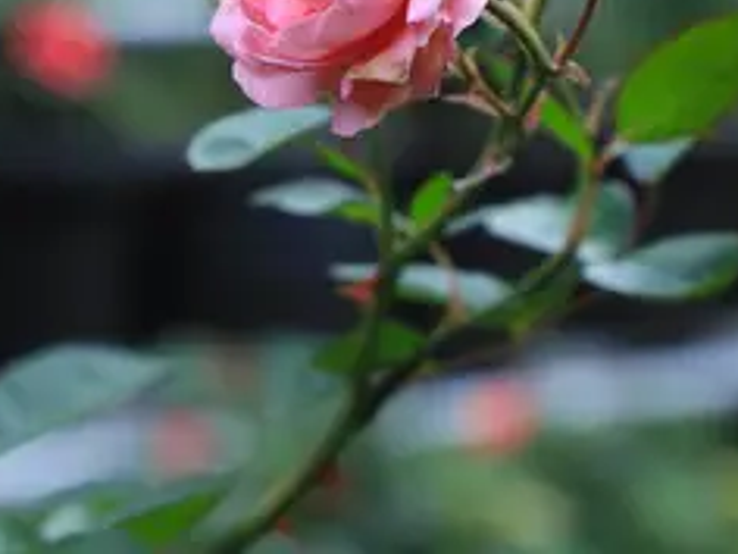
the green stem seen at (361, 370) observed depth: 526 millimetres
